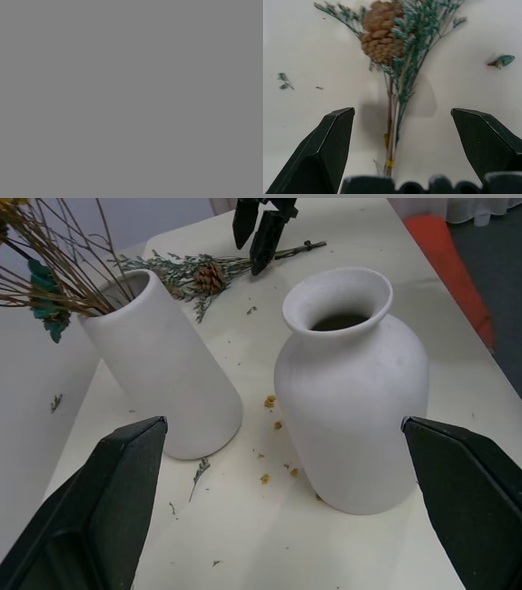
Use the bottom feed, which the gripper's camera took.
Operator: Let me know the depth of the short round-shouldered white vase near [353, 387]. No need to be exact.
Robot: 6 in.
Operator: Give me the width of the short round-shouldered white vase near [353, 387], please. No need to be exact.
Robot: 3 in.
